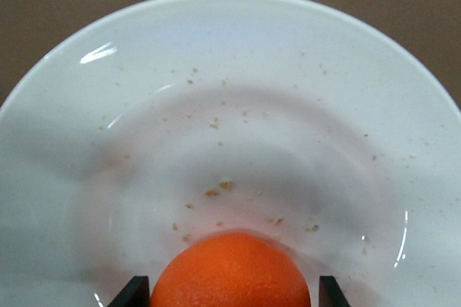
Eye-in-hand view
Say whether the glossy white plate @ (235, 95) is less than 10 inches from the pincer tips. yes
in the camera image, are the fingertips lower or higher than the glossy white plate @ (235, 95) lower
